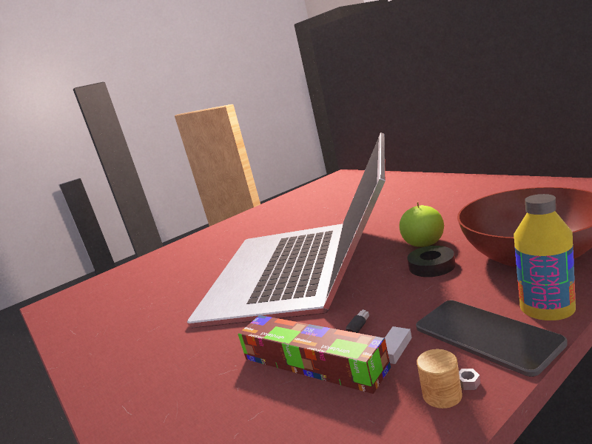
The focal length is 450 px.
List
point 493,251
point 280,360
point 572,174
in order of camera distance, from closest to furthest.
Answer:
point 280,360, point 493,251, point 572,174

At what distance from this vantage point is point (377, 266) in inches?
29.49

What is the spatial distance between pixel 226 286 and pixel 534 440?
3.431ft

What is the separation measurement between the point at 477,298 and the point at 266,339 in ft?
0.93

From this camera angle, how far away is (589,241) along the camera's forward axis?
22.25 inches

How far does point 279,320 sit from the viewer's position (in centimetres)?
57.7

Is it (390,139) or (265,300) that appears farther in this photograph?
(390,139)

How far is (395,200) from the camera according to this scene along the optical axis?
3.429ft

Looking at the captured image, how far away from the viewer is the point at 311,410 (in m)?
0.47

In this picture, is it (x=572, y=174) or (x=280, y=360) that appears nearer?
(x=280, y=360)

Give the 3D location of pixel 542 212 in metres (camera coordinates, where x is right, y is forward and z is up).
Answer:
(0.267, 0.488, 0.011)

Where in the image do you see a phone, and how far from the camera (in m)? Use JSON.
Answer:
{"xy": [493, 337], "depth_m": 0.499}

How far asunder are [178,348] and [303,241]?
341 mm

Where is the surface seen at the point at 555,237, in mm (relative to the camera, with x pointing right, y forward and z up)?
(279, 485, -17)

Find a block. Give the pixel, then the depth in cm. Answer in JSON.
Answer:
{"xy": [397, 342], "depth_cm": 52.3}

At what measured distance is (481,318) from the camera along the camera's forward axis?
1.759 ft

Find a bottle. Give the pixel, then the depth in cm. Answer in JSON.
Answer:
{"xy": [545, 261], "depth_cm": 49.3}

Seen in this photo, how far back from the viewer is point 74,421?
1.798 ft

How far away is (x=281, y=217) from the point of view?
1.12m

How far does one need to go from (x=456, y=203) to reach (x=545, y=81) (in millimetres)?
291
